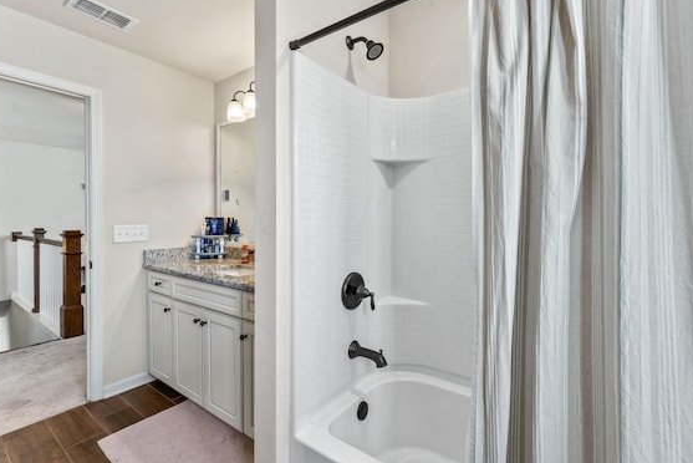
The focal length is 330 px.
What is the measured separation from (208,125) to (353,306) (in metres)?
2.20

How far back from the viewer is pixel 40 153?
4.84 m

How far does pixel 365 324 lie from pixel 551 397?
3.58 ft

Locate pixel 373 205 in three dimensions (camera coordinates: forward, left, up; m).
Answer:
(1.77, -0.15, 0.14)

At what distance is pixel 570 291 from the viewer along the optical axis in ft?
2.32

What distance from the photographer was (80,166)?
5.24 meters

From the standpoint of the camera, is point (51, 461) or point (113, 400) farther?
point (113, 400)

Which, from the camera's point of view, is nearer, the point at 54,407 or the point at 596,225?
the point at 596,225

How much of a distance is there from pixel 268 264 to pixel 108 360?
186cm

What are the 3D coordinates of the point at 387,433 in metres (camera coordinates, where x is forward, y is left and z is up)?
(1.65, -0.21, -1.00)

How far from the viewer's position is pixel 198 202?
2833 millimetres

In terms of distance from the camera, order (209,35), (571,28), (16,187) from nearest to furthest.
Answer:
(571,28)
(209,35)
(16,187)

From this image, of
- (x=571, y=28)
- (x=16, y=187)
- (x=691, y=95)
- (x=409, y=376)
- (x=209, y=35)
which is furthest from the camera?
(x=16, y=187)

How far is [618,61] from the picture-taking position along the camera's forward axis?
23.7 inches

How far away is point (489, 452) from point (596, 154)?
702 mm

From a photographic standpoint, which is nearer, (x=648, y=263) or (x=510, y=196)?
(x=648, y=263)

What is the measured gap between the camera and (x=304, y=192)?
131 cm

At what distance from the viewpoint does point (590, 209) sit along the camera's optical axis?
69 centimetres

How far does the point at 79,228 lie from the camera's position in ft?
17.5

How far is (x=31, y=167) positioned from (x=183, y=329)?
4.55m

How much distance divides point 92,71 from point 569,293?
293 cm

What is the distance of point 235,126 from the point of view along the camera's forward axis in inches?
109

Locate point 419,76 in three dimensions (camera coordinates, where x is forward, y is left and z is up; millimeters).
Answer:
(1876, -435, 914)
